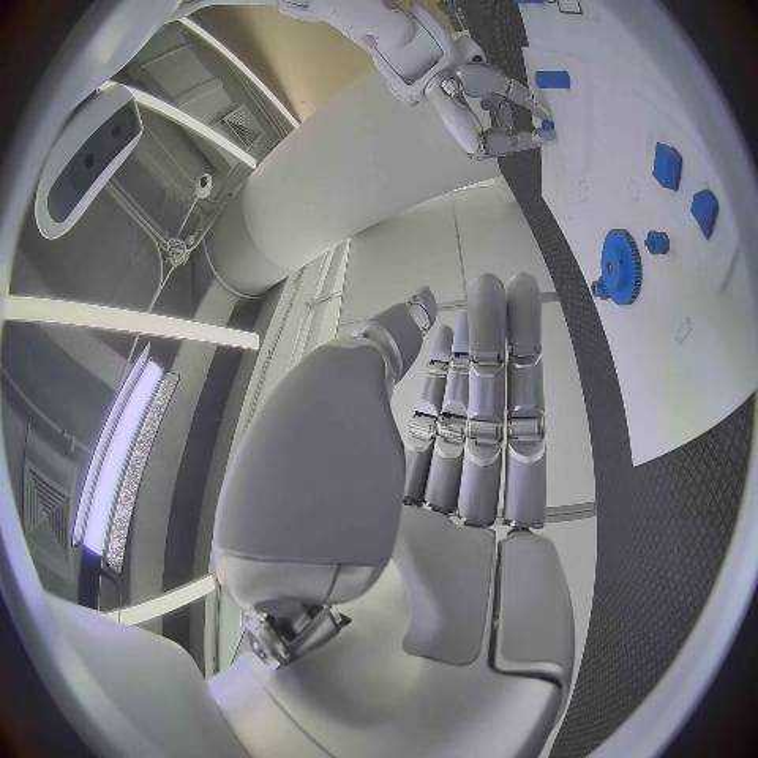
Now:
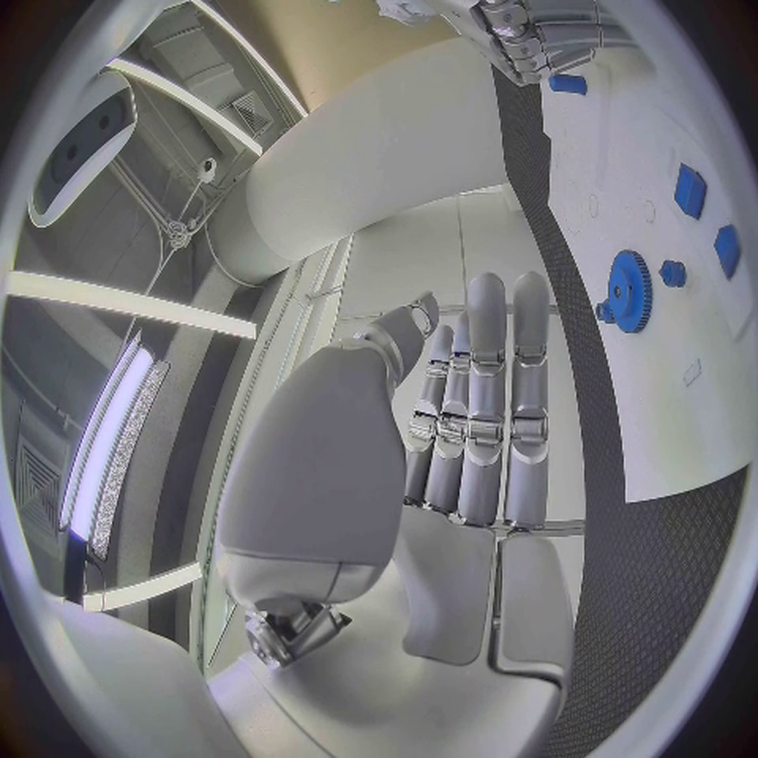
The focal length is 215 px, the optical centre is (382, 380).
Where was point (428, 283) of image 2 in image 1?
[426, 279]
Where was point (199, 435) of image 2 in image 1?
[206, 449]
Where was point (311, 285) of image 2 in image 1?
[311, 292]
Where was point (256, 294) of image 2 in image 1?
[257, 305]
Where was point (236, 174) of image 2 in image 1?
[231, 188]
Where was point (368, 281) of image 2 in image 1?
[368, 285]
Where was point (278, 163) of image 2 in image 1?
[272, 174]
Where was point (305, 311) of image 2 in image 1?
[306, 319]
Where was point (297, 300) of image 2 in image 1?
[298, 308]
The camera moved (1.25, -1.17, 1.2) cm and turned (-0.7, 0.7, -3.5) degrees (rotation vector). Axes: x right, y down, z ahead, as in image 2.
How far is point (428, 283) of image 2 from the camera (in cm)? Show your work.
Same point in image 1: (426, 279)
Lens distortion: too large to triangulate
Depth by eye ≈ 132.7 cm
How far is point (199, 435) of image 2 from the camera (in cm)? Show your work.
Same point in image 1: (206, 449)
Lens distortion: too large to triangulate
Depth by eye ≈ 147.6 cm
